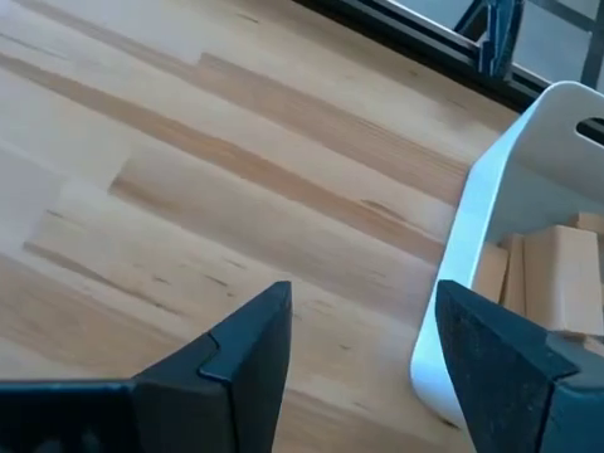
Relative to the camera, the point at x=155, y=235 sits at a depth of 24.9 centimetres.
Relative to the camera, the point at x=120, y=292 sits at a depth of 23.7 centimetres.
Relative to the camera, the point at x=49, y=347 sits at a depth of 22.5 centimetres.
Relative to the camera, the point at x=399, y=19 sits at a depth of 30.5 centimetres.
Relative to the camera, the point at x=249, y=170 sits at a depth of 26.8 centimetres.
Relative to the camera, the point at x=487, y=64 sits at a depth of 29.1 centimetres.
